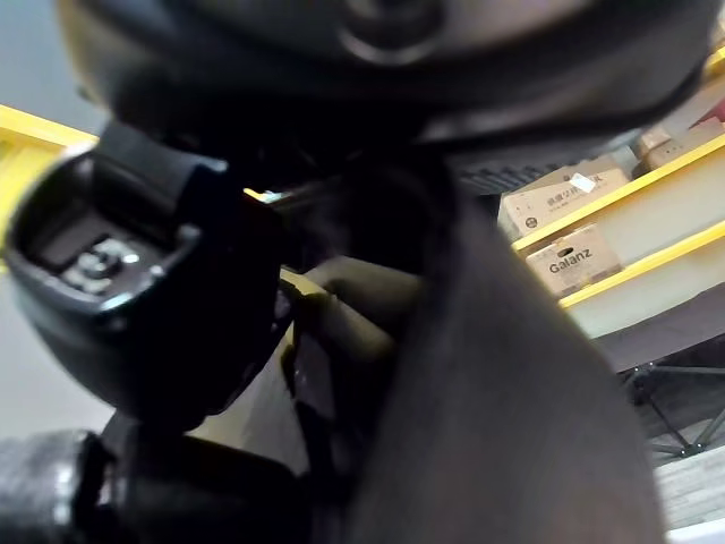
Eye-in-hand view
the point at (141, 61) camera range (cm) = 4.7
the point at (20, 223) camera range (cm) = 4.4
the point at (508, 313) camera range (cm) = 5.0
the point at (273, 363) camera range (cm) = 9.1
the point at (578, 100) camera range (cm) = 5.1
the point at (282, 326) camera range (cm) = 8.9
